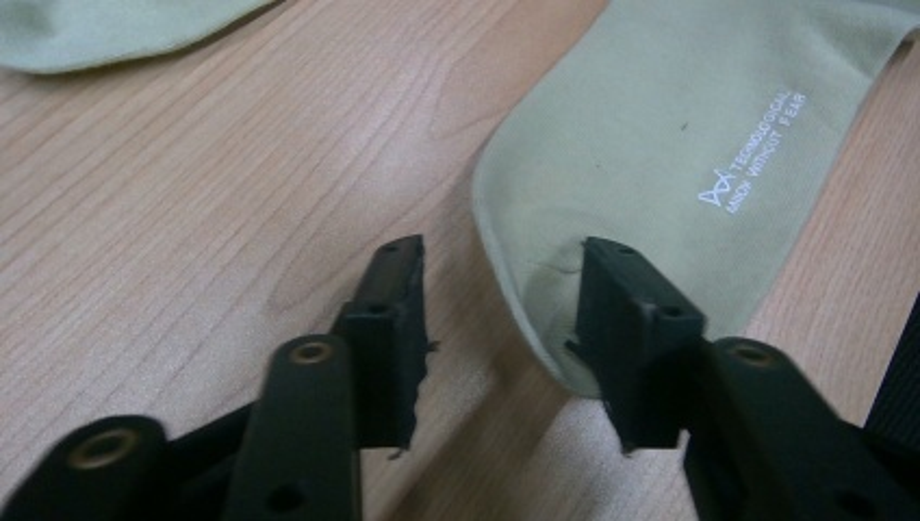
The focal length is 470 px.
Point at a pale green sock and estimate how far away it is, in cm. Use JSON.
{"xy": [662, 150], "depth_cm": 12.8}
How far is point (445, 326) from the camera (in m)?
0.11
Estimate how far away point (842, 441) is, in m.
0.05
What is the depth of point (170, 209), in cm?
11.5
